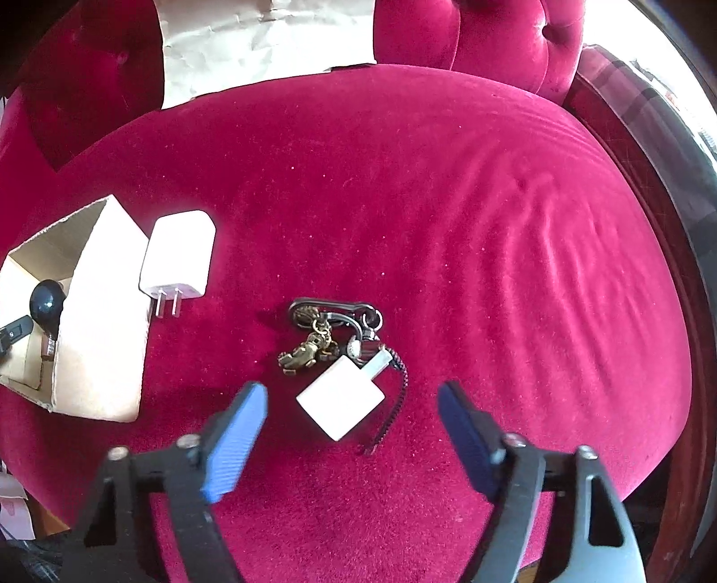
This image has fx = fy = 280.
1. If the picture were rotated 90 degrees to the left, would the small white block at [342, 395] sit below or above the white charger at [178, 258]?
Above.
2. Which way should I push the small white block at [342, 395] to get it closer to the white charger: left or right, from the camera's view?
Left.
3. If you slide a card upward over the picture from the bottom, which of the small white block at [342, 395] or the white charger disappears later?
The white charger.
